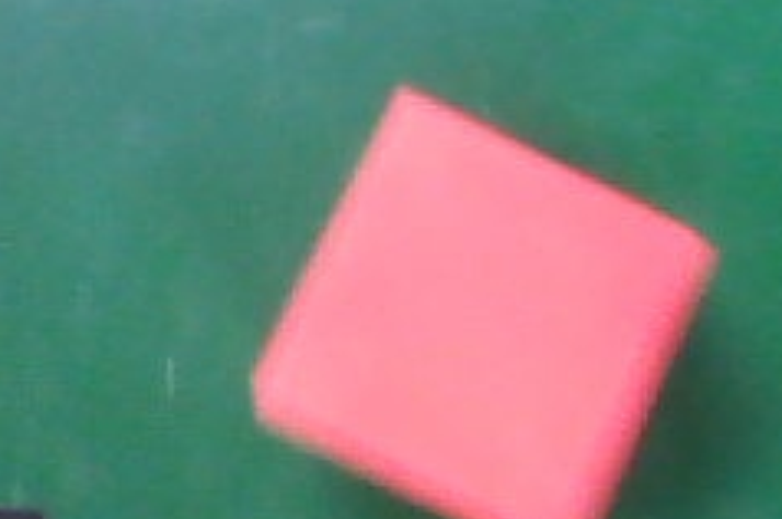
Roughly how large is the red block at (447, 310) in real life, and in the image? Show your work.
True size ≈ 4.0 cm
Edges: (318, 246), (653, 413)
Apparent size = √((653 − 318)² + (413 − 246)²) = 374 px
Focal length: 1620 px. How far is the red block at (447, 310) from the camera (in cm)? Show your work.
Depth = focal length × true size ÷ apparent size = 1620 × 4.0 ÷ 374 = 17.3 cm
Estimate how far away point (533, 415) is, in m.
0.17
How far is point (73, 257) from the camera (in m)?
0.21
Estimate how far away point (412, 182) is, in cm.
17.3
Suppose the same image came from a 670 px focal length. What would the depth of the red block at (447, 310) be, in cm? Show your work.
Depth = focal length × true size ÷ apparent size = 670 × 4.0 ÷ 374 = 7.2 cm
